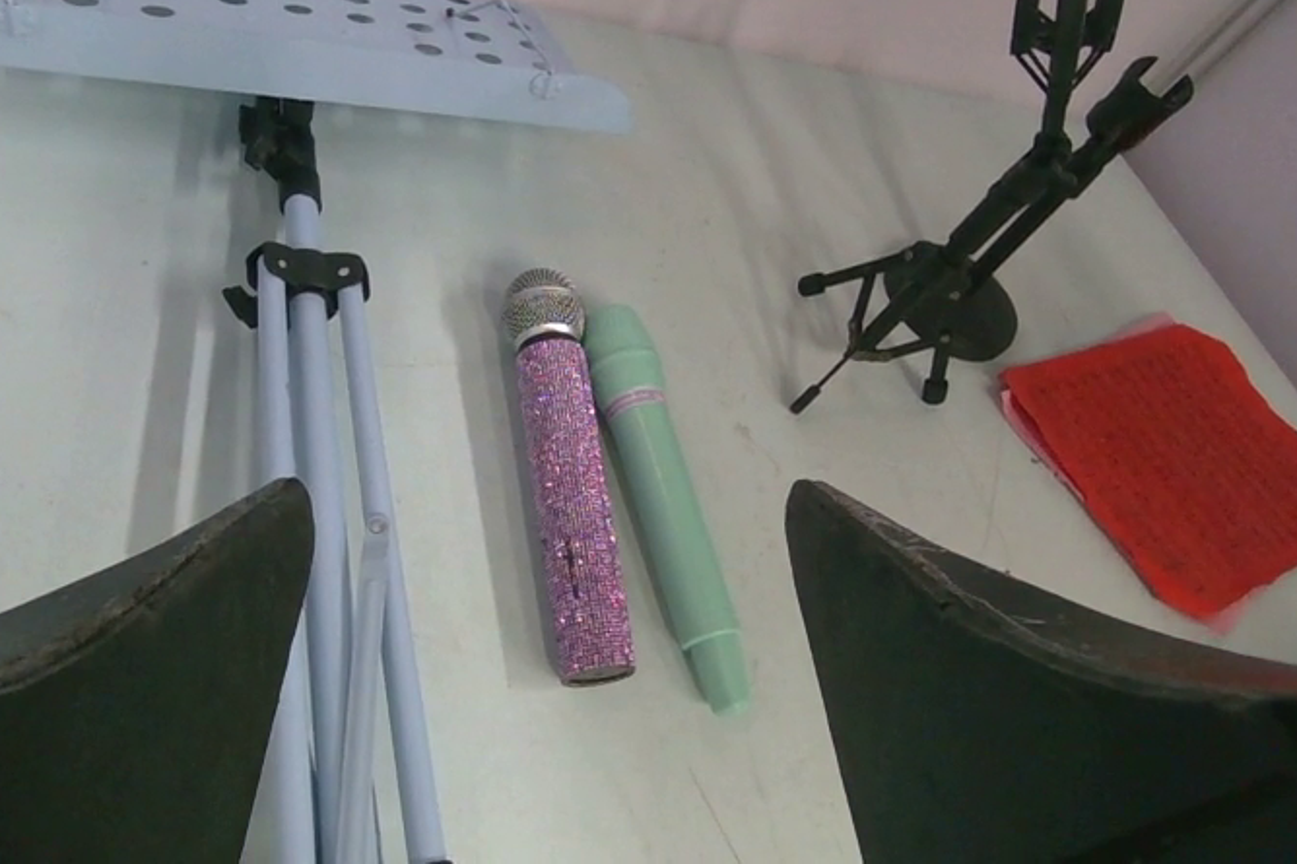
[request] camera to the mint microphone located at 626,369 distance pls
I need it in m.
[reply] 0.477 m
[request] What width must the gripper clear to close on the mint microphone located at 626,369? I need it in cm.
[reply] 3.3 cm
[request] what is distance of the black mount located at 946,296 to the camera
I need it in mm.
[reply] 518 mm
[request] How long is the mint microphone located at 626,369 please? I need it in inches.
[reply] 9.2 in
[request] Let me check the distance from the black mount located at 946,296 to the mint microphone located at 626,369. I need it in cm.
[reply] 21.3 cm
